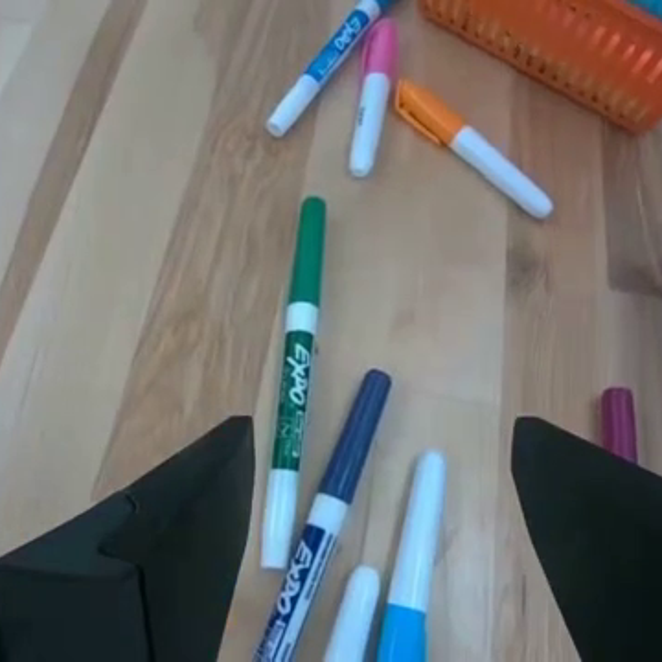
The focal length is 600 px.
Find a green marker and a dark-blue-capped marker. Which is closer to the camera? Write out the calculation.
Green marker: pixel (311, 232), depth ≈ 22.8 cm
Dark-blue-capped marker: pixel (344, 471), depth ≈ 19.4 cm
Compare the depths: 19.4 < 22.8
Answer: dark-blue-capped marker
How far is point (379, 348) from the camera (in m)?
0.22
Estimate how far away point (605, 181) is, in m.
0.27
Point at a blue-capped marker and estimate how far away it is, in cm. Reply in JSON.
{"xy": [352, 37], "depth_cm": 27.2}
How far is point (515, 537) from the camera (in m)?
0.20
